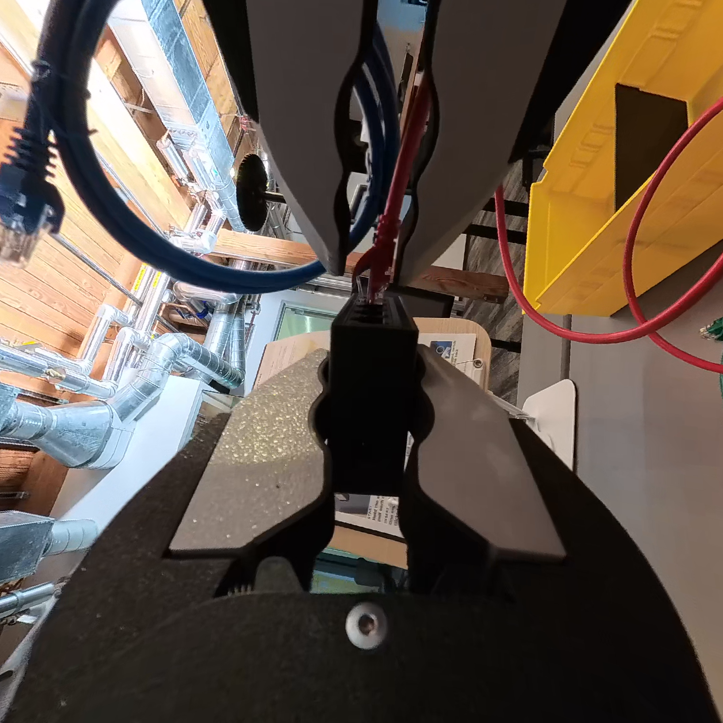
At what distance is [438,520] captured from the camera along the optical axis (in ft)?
0.22

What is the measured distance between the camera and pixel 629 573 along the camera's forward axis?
0.06m

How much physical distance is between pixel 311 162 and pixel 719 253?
0.37 m

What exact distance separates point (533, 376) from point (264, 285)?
1.917ft

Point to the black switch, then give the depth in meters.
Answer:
(372, 410), 0.101 meters

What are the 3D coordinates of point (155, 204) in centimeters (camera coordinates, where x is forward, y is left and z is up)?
(290.4, 161.2, 122.4)

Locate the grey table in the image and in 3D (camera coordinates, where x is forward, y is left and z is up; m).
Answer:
[682,548], at (0.271, -0.257, -0.150)

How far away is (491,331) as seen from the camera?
347.4 cm

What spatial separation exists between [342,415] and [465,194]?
7.4 cm

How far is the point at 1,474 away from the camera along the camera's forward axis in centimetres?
253.7

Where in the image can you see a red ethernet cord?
(400, 181)

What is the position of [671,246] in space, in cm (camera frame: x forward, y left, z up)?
(30.8, -27.2, 10.1)

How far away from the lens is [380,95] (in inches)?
5.17

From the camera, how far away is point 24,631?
7.840 feet

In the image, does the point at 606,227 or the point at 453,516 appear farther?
the point at 606,227

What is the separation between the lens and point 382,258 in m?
0.14

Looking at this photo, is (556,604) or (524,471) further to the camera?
(524,471)

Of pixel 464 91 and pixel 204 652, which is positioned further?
pixel 464 91

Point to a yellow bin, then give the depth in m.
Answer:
(682, 89), 0.362 m

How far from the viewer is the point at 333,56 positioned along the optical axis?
87 mm

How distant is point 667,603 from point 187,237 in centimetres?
350.2
